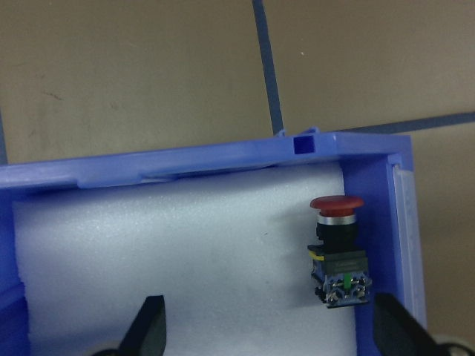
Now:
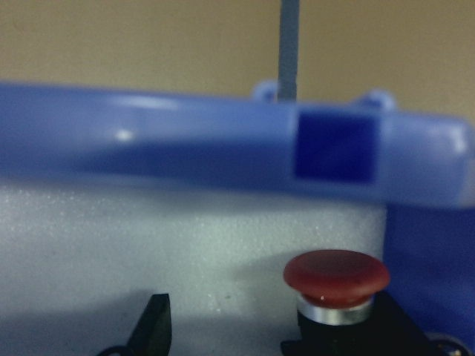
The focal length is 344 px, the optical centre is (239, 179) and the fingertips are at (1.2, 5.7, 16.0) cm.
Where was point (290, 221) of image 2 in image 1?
[291, 187]
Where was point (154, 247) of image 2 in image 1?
[220, 214]
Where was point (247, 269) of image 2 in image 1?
[273, 217]
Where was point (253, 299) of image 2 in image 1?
[280, 233]
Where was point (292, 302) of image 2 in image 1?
[304, 229]
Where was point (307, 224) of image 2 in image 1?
[301, 186]
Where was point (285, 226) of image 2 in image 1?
[289, 190]
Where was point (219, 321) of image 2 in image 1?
[264, 247]
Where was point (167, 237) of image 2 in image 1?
[227, 207]
